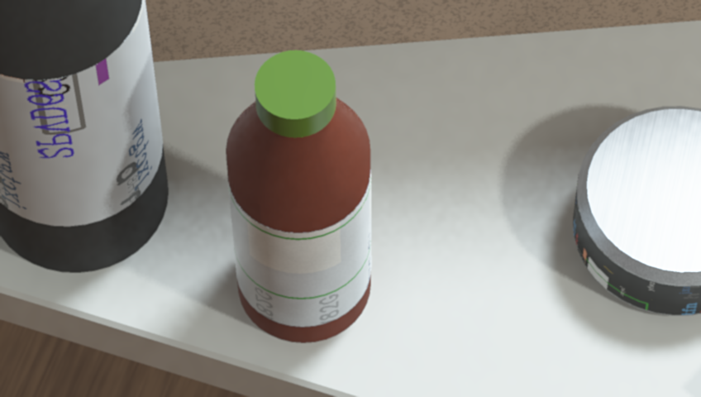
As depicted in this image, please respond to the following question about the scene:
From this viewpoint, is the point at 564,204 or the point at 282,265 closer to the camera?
the point at 282,265

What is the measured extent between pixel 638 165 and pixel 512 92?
3.28 inches

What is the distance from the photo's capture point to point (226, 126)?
1.204 metres

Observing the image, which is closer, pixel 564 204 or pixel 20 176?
pixel 20 176

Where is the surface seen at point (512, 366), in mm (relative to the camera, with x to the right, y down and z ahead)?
(66, 69, 1145)

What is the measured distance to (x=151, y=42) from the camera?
3.959 ft

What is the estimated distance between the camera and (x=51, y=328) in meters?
1.180

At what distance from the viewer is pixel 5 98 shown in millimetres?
1055

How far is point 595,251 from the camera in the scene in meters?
1.143

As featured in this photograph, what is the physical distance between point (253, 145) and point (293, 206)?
28mm

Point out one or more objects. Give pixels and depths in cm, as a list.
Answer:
- bottle [300, 203]: 105.5 cm

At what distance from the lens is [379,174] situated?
1.191 metres

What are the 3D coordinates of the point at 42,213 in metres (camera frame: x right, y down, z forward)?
(-0.124, 0.006, 1.127)

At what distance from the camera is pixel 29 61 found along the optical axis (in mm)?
1028

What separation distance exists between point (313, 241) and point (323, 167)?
0.041 metres

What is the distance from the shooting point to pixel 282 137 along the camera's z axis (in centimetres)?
104.0

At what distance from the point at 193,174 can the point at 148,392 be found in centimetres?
66.8

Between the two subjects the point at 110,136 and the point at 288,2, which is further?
the point at 288,2
